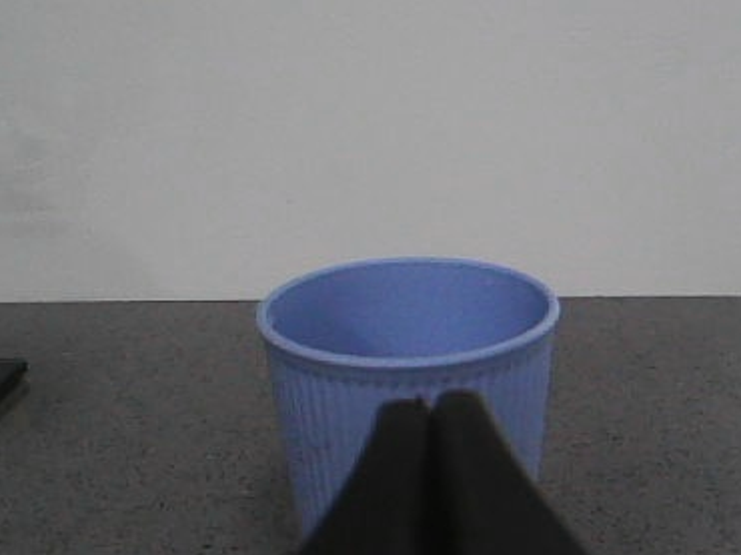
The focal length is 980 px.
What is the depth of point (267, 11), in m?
0.555
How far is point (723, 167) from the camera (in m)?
0.561
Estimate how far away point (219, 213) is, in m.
0.583
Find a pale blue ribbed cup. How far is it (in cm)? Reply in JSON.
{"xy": [365, 333], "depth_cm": 31.0}
